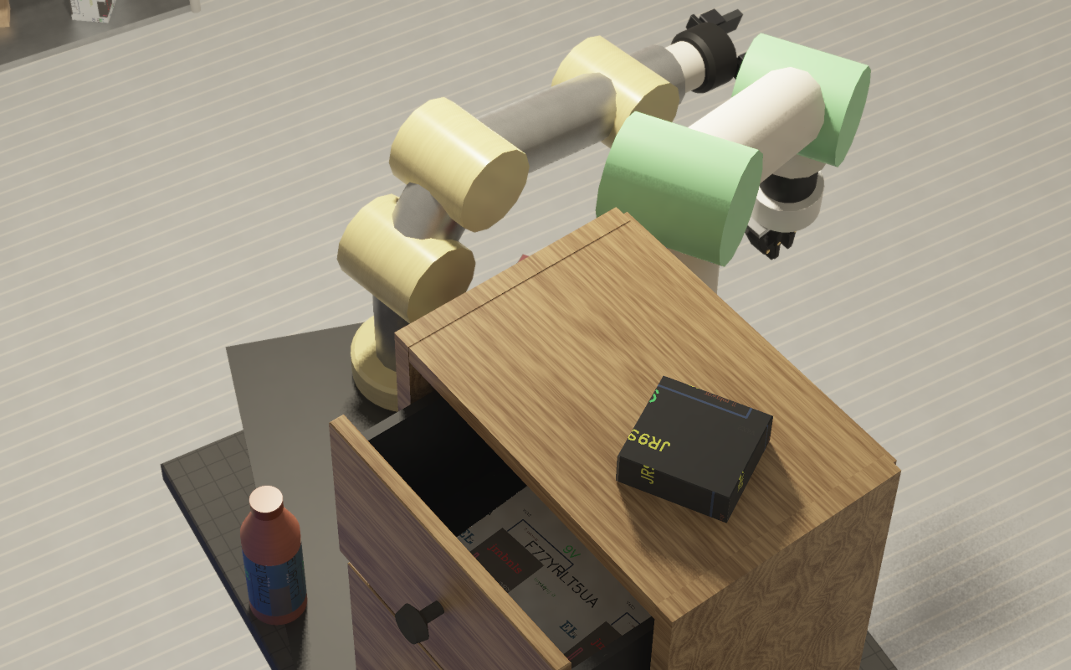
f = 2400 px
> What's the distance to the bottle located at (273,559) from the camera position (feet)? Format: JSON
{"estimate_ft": 7.2}
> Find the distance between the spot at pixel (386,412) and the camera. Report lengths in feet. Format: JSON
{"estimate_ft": 8.0}
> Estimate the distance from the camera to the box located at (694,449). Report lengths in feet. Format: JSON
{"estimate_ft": 5.0}
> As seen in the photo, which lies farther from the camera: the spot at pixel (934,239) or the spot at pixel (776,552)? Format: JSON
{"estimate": "spot at pixel (934,239)"}
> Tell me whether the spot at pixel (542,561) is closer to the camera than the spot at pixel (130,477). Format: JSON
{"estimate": true}
